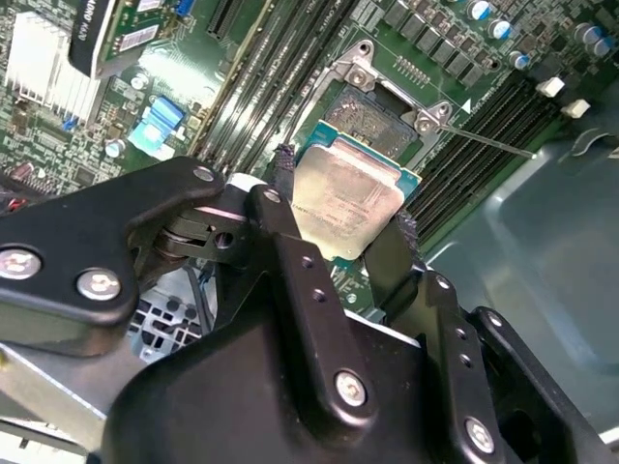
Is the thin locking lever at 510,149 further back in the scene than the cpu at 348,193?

Yep.

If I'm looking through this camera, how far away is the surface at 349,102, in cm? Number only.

21.1

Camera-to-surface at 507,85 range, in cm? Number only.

20.0

